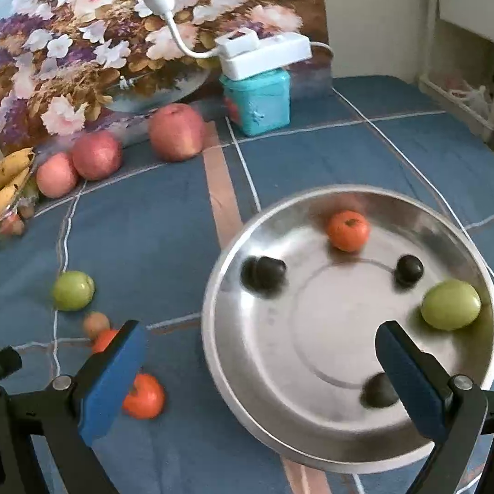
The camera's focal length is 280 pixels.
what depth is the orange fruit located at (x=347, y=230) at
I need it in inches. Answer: 8.9 inches.
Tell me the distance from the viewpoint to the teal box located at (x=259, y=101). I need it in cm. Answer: 32.3 centimetres.
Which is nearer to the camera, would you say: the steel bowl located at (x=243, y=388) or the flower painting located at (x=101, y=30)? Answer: The steel bowl.
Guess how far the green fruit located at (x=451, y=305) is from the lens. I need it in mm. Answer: 170 millimetres.
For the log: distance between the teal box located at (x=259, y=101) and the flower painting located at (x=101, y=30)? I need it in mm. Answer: 258 millimetres.
